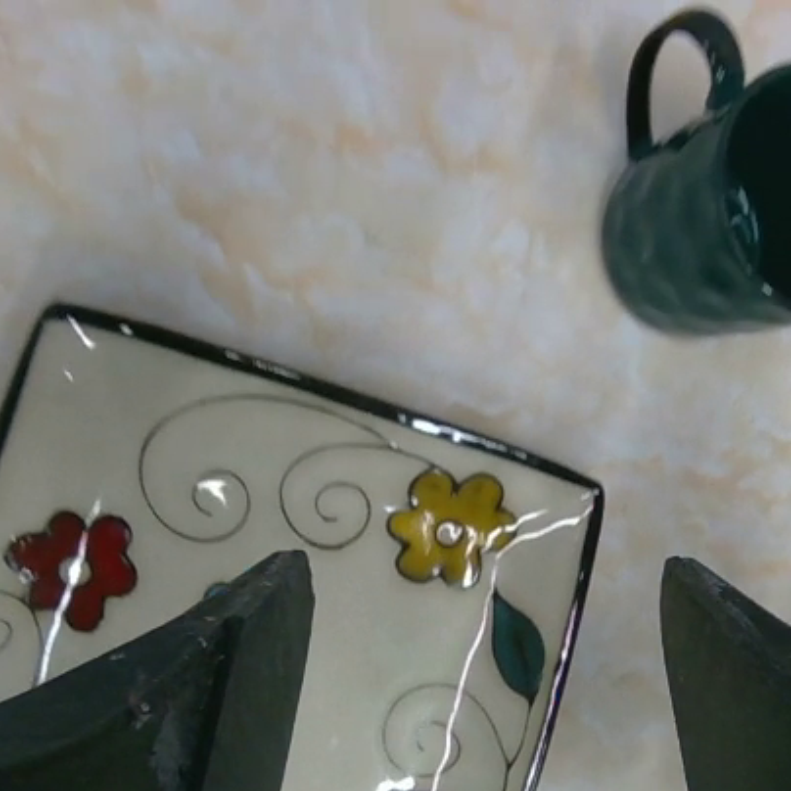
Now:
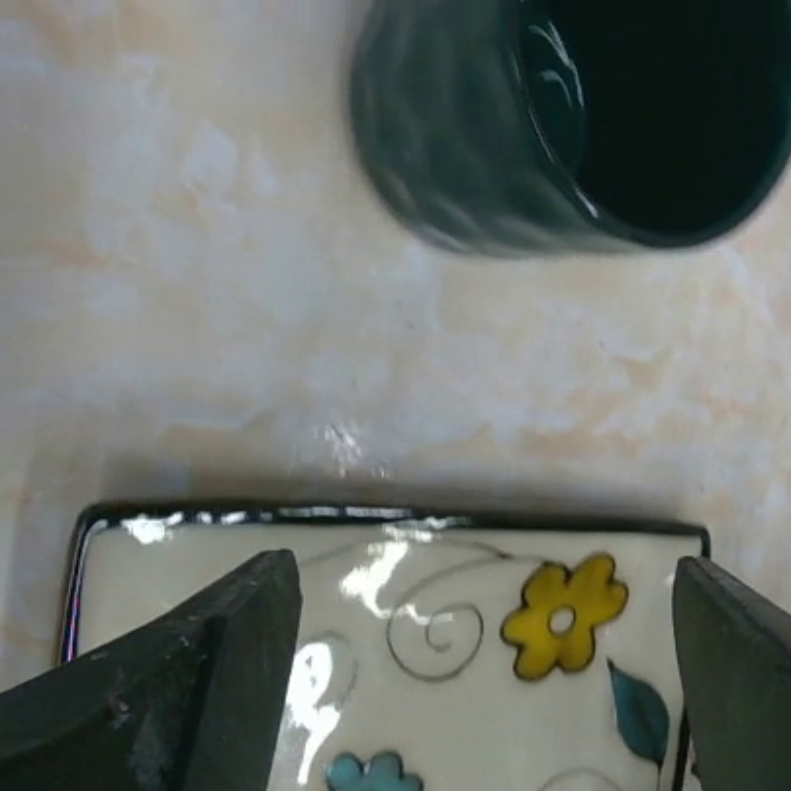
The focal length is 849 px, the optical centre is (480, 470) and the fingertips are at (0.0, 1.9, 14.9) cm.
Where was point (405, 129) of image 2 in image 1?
[642, 233]
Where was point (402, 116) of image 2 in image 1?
[639, 223]
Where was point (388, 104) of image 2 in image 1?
[631, 217]
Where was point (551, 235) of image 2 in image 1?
[729, 304]
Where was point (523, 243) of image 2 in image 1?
[708, 314]
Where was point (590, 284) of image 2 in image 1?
[750, 372]
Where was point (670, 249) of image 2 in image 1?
out of view
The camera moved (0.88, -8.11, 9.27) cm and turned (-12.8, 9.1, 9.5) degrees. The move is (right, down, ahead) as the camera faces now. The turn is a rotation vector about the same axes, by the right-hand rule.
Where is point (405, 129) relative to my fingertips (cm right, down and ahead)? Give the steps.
In image 1: (642, 233)
Lens distortion: small
With the camera's turn undone = (642, 233) rotated by (12.8, -9.1, -9.5) degrees = (453, 2)
Disparity in y = 2 - 129 = -127 px
Pixels from centre = 2 - 470 = -468 px
Depth = (focal length × move down - pixels from centre × move ahead) / disparity = (849 × (-8.11) - (-468) × 9.27) / (-127) = (-6885.39 - (-4338.36)) / (-127) = -2547.03 / (-127) = 20.1 cm
Right of the camera = (x - centre x) × depth / focal length = (405 - 480) × 20.1 / 849 = -1.8 cm
Down from the camera = (y - centre y) × depth / focal length = (129 - 470) × 20.1 / 849 = -8.1 cm
Offset = (right, down, depth) - fingertips = (-1.8, -8.1, 20.1) - (0.0, 1.9, 14.9) = (-1.8, -10.0, 5.2) cm
Between the fingers? no
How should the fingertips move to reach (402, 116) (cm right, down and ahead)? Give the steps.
In image 1: (639, 223)
Lens distortion: small
With the camera's turn undone = (639, 223) rotated by (12.8, -9.1, -9.5) degrees = (448, -10)
Disparity in y = -10 - 116 = -126 px
Pixels from centre = -10 - 470 = -480 px
Depth = (focal length × move down - pixels from centre × move ahead) / disparity = (849 × (-8.11) - (-480) × 9.27) / (-126) = (-6885.39 - (-4449.6)) / (-126) = -2435.79 / (-126) = 19.3 cm
Right of the camera = (x - centre x) × depth / focal length = (402 - 480) × 19.3 / 849 = -1.8 cm
Down from the camera = (y - centre y) × depth / focal length = (116 - 470) × 19.3 / 849 = -8.0 cm
Offset = (right, down, depth) - fingertips = (-1.8, -8.0, 19.3) - (0.0, 1.9, 14.9) = (-1.8, -9.9, 4.4) cm
Between the fingers? no
